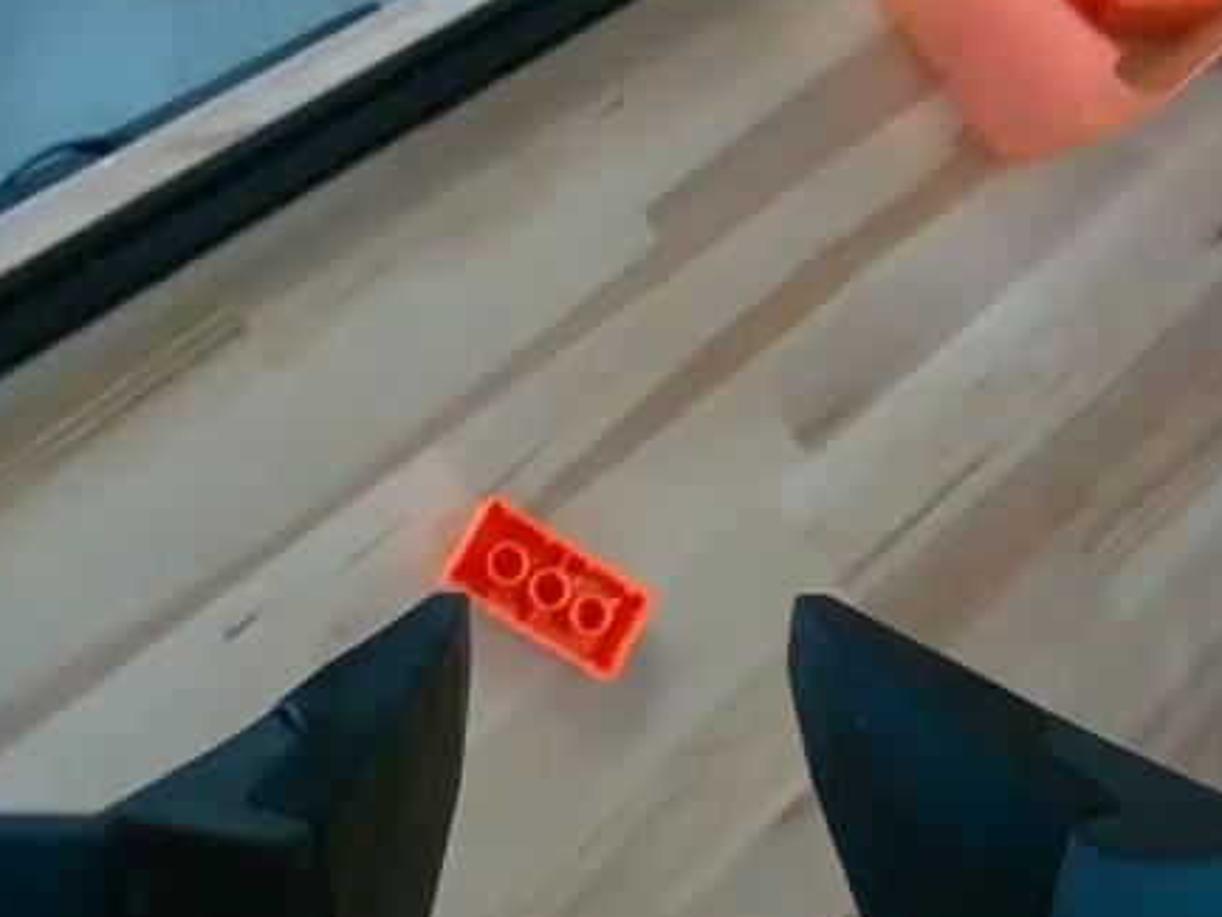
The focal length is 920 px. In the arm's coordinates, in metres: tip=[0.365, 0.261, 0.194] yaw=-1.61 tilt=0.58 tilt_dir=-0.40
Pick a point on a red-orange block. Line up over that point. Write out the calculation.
Red-orange block: pixel (560, 596)
Spot straight below the gripper: (454, 654)
Gap right in the picture ≈ 0.031 m
Gap up in the picture ≈ 0.018 m
Picture right, in the arm's axes = (cos(yaw), sin(yaw)) = (cos(-1.61), sin(-1.61)) = (-0.039, -0.999)
Picture up, in the arm's axes = (-sin(yaw), cos(yaw)) = (0.999, -0.039)
Move = gap right × picture right + gap up × picture up = 0.031 × (-0.039, -0.999) + 0.018 × (0.999, -0.039) = (0.017, -0.032) m
Target = tip + move = (0.365, 0.261) + (0.017, -0.032) = (0.382, 0.229) m
Length of the move = √(0.017² + (-0.032)²) = 0.036 m
Already lined up (within 0.02 m)? 0.036 ≥ 0.02, so no
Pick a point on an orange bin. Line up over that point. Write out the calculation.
Orange bin: pixel (1054, 83)
Spot straight below the gripper: (454, 654)
Gap right in the picture ≈ 0.226 m
Gap up in the picture ≈ 0.221 m
Picture right, in the arm's axes = (cos(yaw), sin(yaw)) = (cos(-1.61), sin(-1.61)) = (-0.039, -0.999)
Picture up, in the arm's axes = (-sin(yaw), cos(yaw)) = (0.999, -0.039)
Move = gap right × picture right + gap up × picture up = 0.226 × (-0.039, -0.999) + 0.221 × (0.999, -0.039) = (0.212, -0.234) m
Target = tip + move = (0.365, 0.261) + (0.212, -0.234) = (0.577, 0.027) m
Length of the move = √(0.212² + (-0.234)²) = 0.316 m
Already lined up (within 0.02 m)? 0.316 ≥ 0.02, so no
